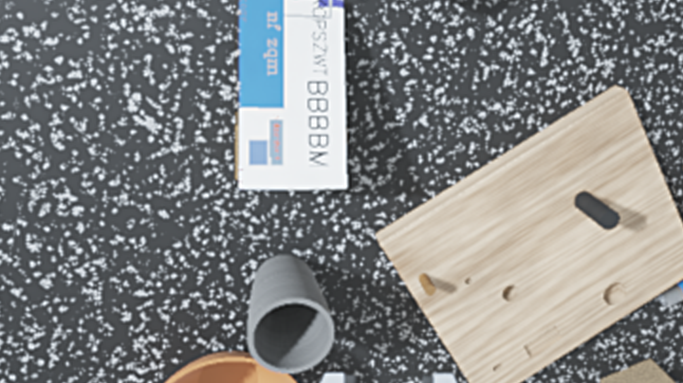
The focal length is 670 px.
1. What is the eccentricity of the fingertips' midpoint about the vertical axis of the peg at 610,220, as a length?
236 mm
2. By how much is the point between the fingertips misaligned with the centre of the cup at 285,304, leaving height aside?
148 mm
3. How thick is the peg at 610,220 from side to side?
15 mm
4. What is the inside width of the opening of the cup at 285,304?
47 mm
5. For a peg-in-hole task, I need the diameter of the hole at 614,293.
20 mm
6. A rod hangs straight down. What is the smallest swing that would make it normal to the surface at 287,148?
26 deg
